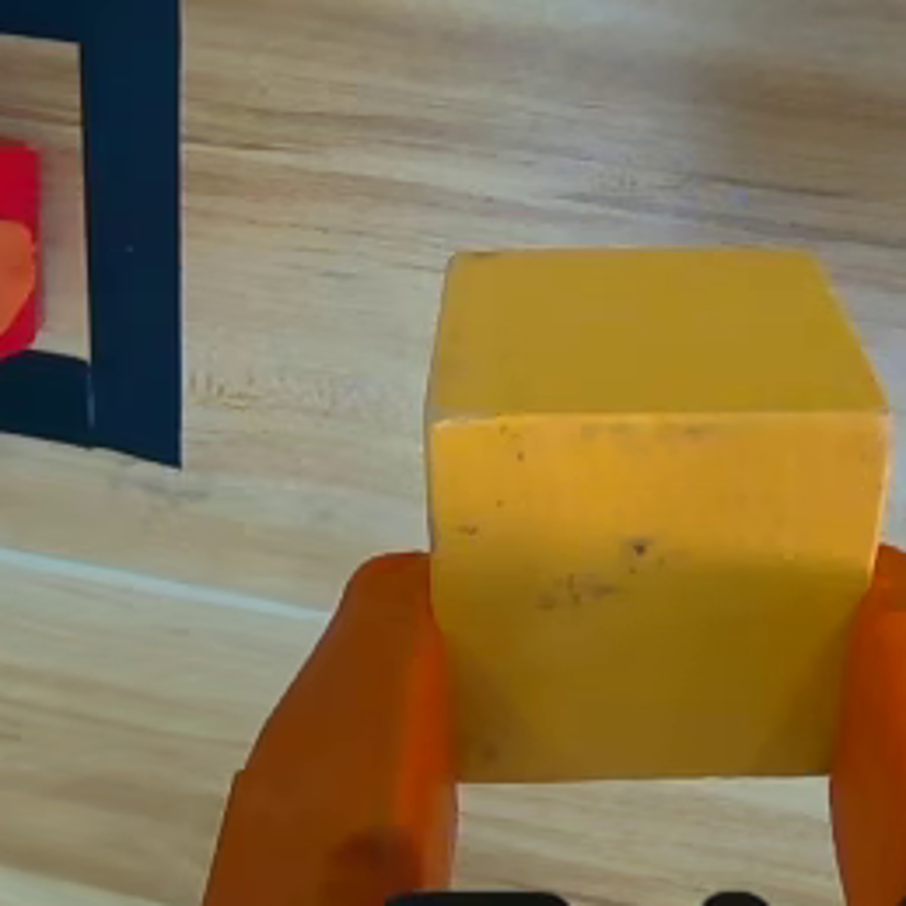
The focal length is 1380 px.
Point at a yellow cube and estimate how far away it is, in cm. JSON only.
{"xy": [655, 421], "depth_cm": 11.9}
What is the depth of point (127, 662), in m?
0.308
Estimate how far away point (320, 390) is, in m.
0.272
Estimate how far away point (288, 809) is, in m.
0.104
